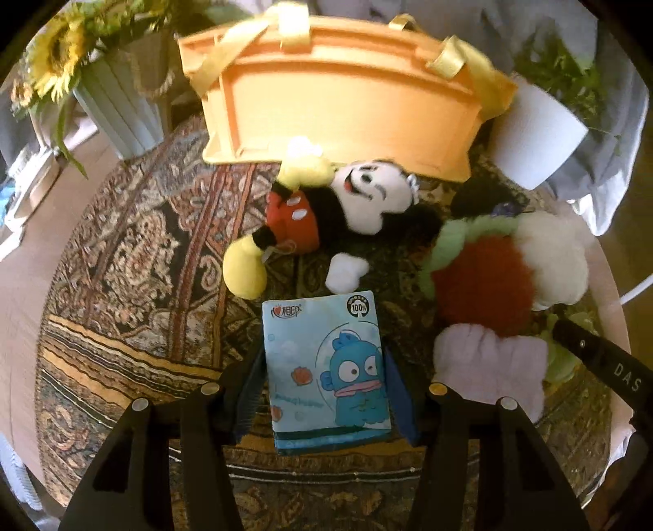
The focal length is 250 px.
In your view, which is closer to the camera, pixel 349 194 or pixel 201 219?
pixel 349 194

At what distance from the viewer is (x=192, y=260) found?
175mm

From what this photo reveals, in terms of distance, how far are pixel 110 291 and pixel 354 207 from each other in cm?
20.9

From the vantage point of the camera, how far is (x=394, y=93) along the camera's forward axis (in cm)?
16.3

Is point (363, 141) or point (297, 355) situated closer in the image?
point (297, 355)

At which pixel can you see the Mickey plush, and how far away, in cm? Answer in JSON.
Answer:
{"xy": [347, 208], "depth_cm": 15.8}

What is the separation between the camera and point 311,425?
3.58 inches

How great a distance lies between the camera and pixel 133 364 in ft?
0.436

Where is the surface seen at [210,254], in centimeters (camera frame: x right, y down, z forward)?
(-8.8, -1.7, 17.9)

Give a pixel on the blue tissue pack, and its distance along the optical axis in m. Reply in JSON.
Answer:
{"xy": [326, 369], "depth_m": 0.100}

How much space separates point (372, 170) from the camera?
0.159m

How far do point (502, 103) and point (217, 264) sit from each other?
277 millimetres

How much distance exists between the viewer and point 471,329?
0.427 ft

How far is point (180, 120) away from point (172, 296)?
0.298m

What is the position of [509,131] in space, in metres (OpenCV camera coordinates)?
(0.260, -0.205, 0.235)

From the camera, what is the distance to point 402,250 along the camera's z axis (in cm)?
19.4

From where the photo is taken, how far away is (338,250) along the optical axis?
0.621 ft

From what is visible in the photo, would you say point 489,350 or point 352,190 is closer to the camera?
point 489,350

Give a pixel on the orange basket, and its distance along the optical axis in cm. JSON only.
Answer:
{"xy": [347, 110], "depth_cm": 18.4}

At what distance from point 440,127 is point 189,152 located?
0.274 meters
